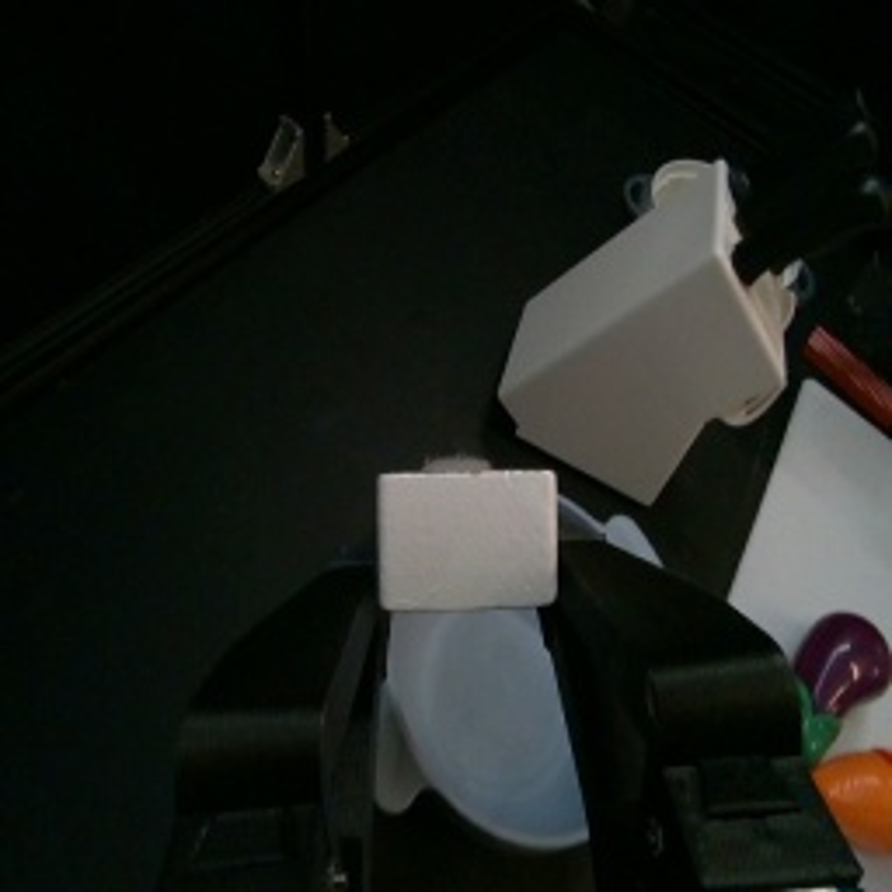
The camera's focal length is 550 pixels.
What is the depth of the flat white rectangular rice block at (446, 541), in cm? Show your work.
Physical size ≈ 3.4 cm
Endpoints: (378, 541), (555, 541)
Apparent size = 555 - 378 = 177 px
Distance from the camera = focal length * physical size / apparent size = 550 * 3.4 / 177 = 10.6 cm
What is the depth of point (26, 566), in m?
0.288
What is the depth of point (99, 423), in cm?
33.3
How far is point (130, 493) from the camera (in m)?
0.316
